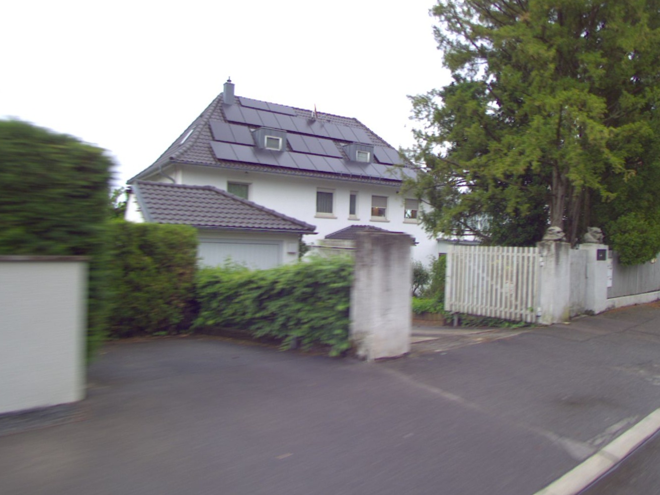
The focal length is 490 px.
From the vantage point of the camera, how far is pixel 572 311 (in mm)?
9228

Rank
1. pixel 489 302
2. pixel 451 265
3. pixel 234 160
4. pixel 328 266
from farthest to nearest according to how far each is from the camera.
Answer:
pixel 234 160
pixel 451 265
pixel 489 302
pixel 328 266

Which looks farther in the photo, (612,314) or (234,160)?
(234,160)

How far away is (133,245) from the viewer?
925 cm

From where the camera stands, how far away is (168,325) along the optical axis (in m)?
10.1

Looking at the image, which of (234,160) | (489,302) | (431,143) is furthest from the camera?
(234,160)

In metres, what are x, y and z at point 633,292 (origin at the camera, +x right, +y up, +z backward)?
(7.06, -1.02, -11.49)

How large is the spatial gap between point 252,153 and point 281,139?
2.38 meters

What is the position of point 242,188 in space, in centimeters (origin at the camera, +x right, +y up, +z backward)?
(-411, 270, -2315)

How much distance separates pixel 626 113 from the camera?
10.3 m

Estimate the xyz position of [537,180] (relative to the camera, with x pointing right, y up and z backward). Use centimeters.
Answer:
(543, 169, -1290)

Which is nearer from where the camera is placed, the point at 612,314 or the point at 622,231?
the point at 612,314

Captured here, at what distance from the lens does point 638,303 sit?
11.5 m

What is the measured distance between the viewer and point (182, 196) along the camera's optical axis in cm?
1467

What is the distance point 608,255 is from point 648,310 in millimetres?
1497

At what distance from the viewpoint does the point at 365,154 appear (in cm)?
2777

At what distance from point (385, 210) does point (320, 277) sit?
2157 centimetres

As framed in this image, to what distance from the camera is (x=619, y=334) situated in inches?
307

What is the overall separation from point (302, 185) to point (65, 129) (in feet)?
66.2

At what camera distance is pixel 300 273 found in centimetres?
675

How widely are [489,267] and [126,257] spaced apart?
22.4 feet

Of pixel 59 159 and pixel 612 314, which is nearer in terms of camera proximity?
pixel 59 159

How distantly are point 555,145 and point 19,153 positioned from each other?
9.10m
